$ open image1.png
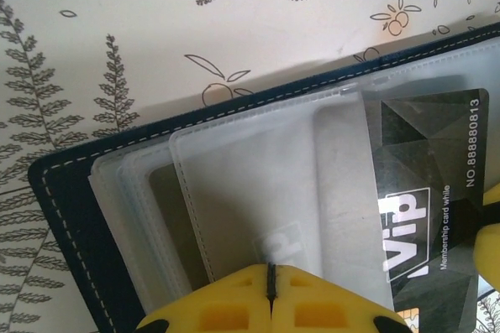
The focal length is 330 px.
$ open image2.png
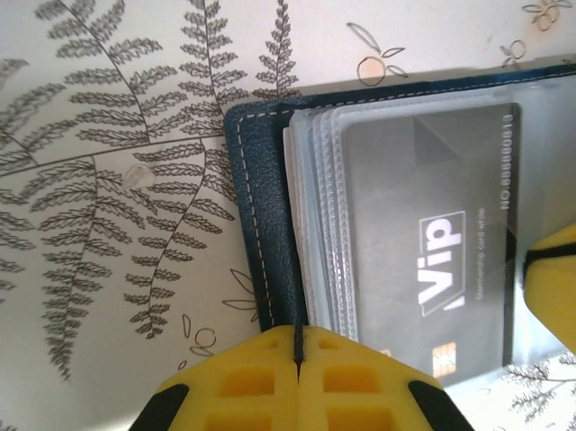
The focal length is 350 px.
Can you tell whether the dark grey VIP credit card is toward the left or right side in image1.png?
right
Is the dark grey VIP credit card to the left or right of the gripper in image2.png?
right
